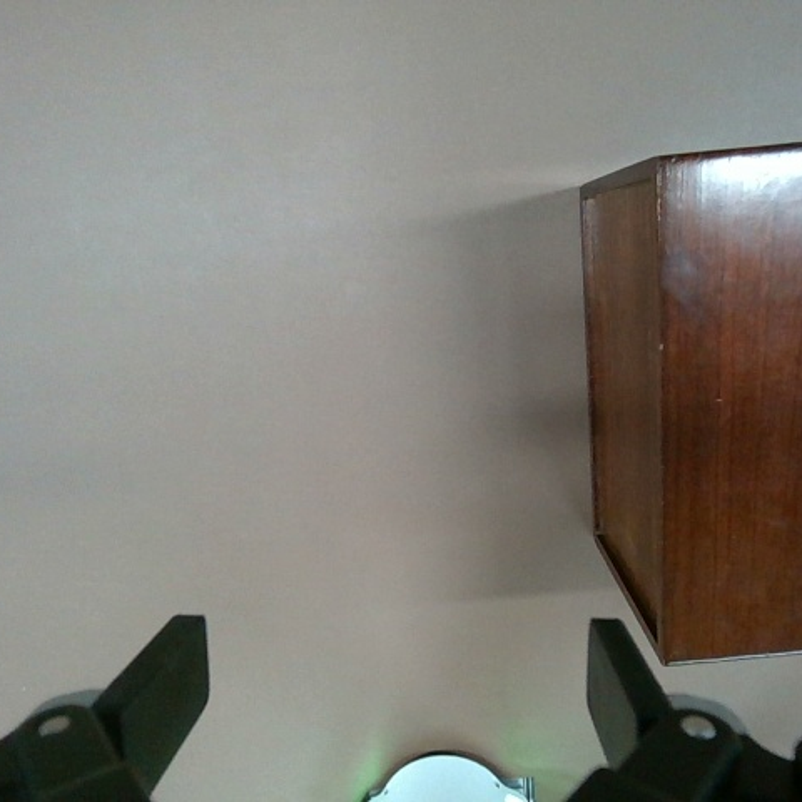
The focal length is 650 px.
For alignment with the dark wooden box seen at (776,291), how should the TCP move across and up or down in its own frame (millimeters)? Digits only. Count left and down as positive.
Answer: [-221, -114]
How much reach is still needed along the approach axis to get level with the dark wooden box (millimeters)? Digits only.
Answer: 248
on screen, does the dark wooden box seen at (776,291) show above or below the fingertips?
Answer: above
